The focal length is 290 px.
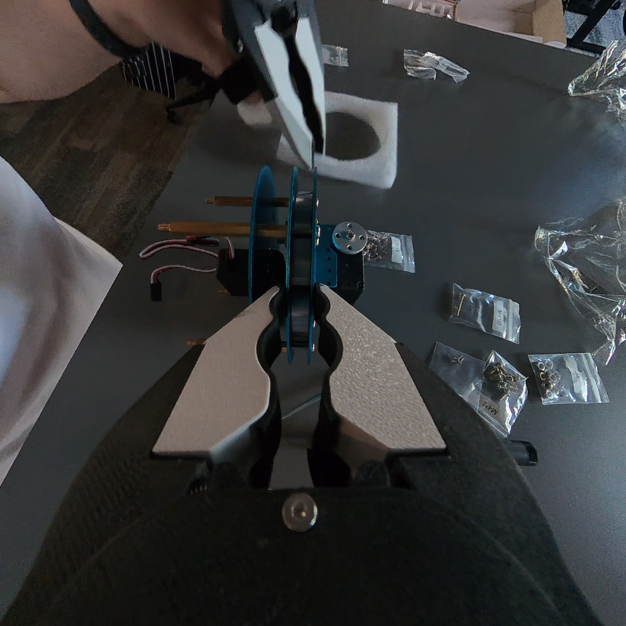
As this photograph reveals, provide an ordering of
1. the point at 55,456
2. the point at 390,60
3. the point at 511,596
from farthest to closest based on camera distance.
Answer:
the point at 390,60 > the point at 55,456 > the point at 511,596

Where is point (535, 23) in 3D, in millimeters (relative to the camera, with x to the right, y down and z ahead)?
(826, -1077, 1095)

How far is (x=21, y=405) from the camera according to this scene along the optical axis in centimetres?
24.2

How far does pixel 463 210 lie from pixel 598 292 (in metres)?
0.14

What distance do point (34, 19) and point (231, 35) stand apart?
0.21 meters

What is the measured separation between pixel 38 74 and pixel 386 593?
473mm

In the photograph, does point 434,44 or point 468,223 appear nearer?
point 468,223

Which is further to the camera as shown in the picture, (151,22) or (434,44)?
(434,44)

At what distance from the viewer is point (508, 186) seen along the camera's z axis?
315 mm

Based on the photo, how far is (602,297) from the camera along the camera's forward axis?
0.28m

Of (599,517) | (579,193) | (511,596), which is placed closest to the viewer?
(511,596)

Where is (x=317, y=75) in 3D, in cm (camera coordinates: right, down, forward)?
(0.3, -20.4, 24.6)

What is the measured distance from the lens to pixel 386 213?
28.6 centimetres

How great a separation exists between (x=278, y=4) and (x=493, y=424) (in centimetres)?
34.8

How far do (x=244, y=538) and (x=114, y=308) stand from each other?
0.24m

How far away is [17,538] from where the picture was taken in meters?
0.17

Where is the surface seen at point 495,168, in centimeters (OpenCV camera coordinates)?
(19.9, -15.8, 32.2)

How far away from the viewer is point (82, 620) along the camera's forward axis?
0.04 metres

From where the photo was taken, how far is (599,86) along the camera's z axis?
1.189 ft

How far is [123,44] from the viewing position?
0.839ft

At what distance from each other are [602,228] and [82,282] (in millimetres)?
551

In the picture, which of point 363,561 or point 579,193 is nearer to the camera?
point 363,561

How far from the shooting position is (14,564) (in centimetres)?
16.6
